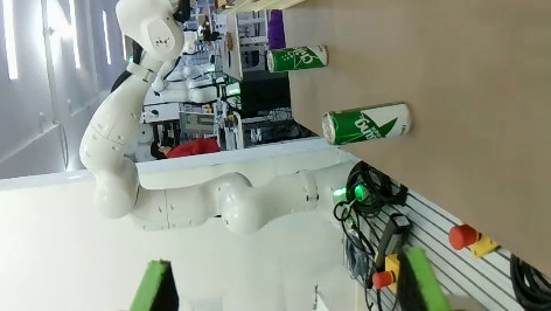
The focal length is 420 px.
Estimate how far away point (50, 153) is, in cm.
355.5
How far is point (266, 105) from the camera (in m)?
3.671
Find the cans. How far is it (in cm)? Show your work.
Pixel: (367, 123)
Edge pixels: (364, 108), (369, 140)
Apparent size = √((369 − 364)² + (140 − 108)²) = 32 px
Actual size ≈ 4.9 cm
Depth = focal length × actual size / apparent size = 420 × 4.9 / 32 = 64.3 cm
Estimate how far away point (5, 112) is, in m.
2.782
